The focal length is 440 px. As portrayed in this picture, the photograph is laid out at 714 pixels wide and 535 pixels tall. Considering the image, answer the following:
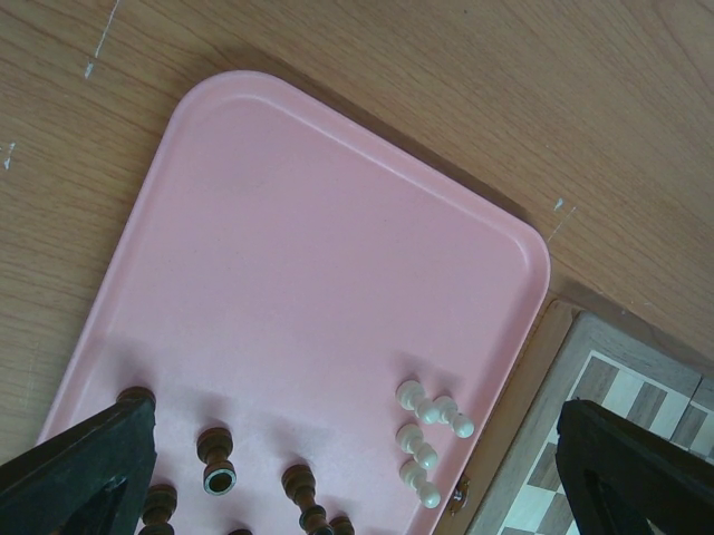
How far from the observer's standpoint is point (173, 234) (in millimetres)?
189

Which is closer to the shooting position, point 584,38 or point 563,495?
point 584,38

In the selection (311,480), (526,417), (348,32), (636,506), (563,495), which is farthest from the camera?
(563,495)

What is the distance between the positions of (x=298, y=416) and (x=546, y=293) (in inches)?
6.28

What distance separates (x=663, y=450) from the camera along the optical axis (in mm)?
67

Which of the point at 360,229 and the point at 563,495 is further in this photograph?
the point at 563,495

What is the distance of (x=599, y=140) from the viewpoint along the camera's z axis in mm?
268

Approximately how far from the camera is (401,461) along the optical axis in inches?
10.30

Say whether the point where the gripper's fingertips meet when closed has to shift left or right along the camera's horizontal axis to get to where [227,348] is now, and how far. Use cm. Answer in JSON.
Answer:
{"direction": "left", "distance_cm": 6.1}

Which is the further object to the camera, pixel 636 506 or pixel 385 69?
pixel 385 69

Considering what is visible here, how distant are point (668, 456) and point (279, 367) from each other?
0.583 feet

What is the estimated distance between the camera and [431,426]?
262 mm

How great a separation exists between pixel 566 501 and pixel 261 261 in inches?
10.30

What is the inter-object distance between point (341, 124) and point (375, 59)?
0.128 ft

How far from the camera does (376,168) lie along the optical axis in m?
0.216

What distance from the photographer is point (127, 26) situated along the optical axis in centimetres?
16.9

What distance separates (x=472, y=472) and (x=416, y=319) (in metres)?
0.115

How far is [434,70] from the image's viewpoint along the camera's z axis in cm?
22.0

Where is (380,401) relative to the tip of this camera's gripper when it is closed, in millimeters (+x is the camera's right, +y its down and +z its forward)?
(15, 40, 152)

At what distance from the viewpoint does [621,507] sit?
7.9 centimetres

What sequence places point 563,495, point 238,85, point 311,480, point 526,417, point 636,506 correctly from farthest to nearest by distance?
1. point 563,495
2. point 526,417
3. point 311,480
4. point 238,85
5. point 636,506

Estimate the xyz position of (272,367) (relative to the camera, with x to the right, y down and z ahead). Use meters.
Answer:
(-0.040, 0.049, 0.219)

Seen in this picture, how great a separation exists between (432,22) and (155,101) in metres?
0.136

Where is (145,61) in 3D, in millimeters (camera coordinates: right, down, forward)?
(-84, -84, 174)

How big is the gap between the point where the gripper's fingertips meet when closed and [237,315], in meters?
0.125

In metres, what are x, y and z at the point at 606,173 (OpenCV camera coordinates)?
(0.162, -0.062, 0.276)

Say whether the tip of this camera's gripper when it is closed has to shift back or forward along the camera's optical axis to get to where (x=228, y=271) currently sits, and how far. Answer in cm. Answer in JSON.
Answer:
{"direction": "forward", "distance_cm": 10.6}
